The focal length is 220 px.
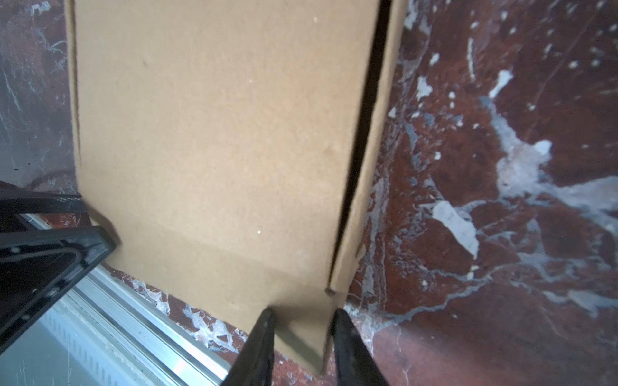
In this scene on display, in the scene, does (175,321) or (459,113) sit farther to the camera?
(175,321)

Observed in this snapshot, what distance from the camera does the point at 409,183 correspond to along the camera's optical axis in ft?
0.350

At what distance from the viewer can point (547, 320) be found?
0.093m

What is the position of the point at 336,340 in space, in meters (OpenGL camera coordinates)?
(0.013, -0.053, -0.084)

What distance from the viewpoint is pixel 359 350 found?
70 mm

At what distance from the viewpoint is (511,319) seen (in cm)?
9.8

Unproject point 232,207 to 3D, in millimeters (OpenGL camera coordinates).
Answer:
(-29, -5, -90)

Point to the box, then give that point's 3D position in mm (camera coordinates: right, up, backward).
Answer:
(217,134), at (-34, 22, -87)

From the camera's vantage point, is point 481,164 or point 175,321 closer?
point 481,164

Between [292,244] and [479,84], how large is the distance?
0.331 feet

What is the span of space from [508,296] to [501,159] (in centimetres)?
5.7

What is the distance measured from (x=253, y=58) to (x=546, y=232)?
0.134 m

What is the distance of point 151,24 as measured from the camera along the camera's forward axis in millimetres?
92

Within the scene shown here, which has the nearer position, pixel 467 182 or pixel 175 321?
pixel 467 182

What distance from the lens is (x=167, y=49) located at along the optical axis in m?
0.090

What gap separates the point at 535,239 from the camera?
0.300ft

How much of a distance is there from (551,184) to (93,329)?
1.256ft

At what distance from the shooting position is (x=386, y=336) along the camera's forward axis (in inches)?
4.70
